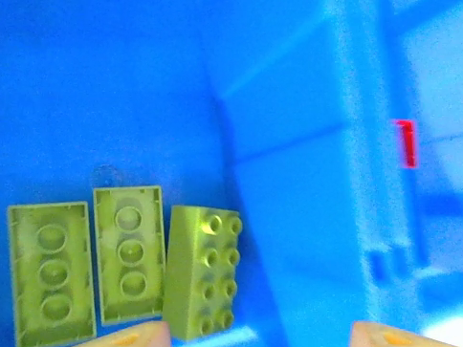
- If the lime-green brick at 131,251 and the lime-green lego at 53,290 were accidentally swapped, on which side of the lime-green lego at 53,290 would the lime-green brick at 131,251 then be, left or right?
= left
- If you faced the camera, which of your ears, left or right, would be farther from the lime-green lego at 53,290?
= left
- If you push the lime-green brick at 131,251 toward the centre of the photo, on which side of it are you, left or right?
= left
